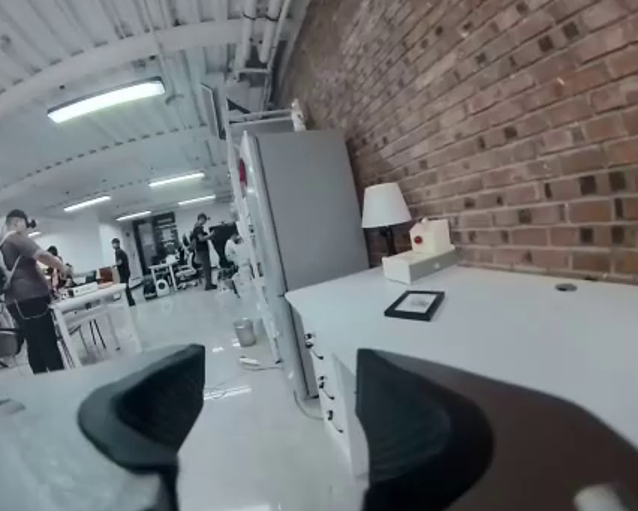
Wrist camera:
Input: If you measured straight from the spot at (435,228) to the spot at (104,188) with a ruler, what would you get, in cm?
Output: 507.0 cm
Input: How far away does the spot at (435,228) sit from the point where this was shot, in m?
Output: 0.789 m
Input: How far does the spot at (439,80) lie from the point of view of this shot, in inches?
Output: 24.9 in
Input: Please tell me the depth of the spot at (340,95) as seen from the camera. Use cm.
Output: 116.9 cm
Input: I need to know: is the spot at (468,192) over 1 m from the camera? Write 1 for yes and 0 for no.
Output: 0
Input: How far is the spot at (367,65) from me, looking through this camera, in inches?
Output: 35.1 in
